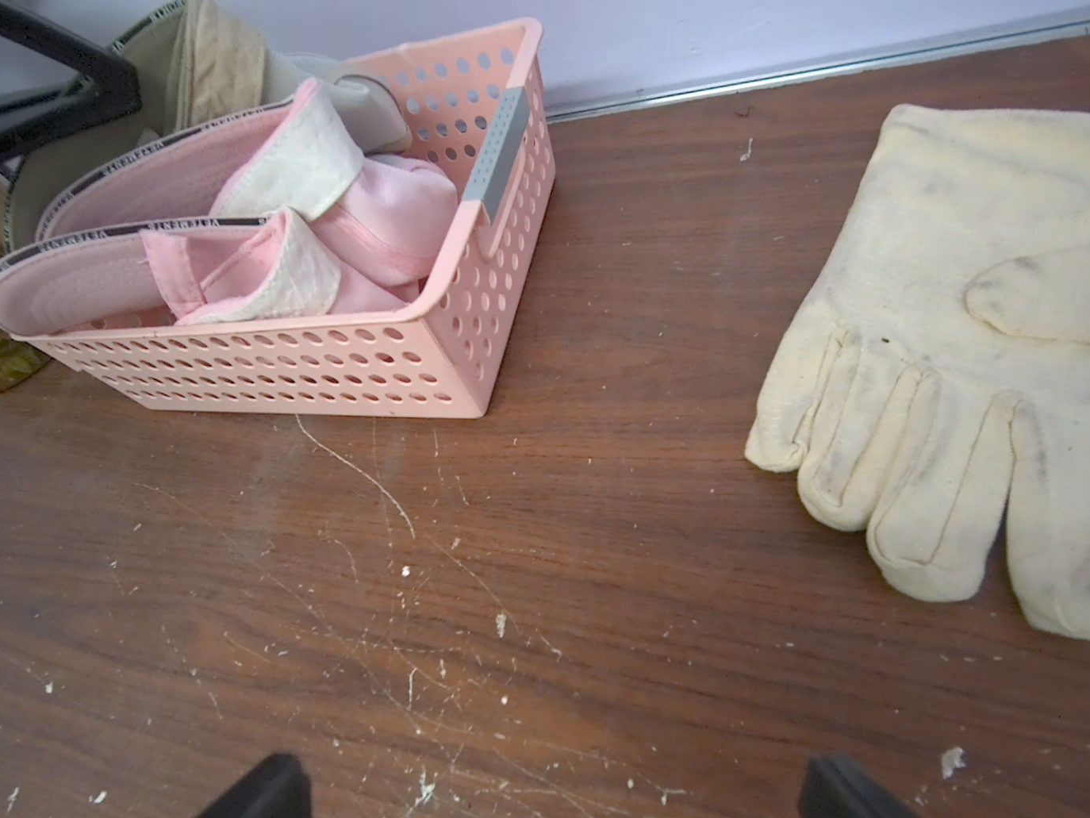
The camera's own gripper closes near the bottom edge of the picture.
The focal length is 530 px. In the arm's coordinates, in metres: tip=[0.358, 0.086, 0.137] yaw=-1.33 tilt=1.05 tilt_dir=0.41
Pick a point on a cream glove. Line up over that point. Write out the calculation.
Cream glove: at (979, 330)
Going straight down, the gripper lands at: (623, 812)
Gap right in the picture ~ 0.168 m
Gap up in the picture ~ 0.168 m
Picture right, in the arm's axes = (cos(yaw), sin(yaw)) = (cos(-1.33), sin(-1.33)) = (0.238, -0.971)
Picture up, in the arm's axes = (-sin(yaw), cos(yaw)) = (0.971, 0.238)
Move = gap right * picture right + gap up * picture up = 0.168 * (0.238, -0.971) + 0.168 * (0.971, 0.238) = (0.203, -0.123) m
Target = tip + move = (0.358, 0.086) + (0.203, -0.123) = (0.561, -0.037) m
Length of the move = sqrt(0.203**2 + (-0.123)**2) = 0.237 m
Lined up before the move (within 0.02 m)? 0.237 >= 0.02, so no
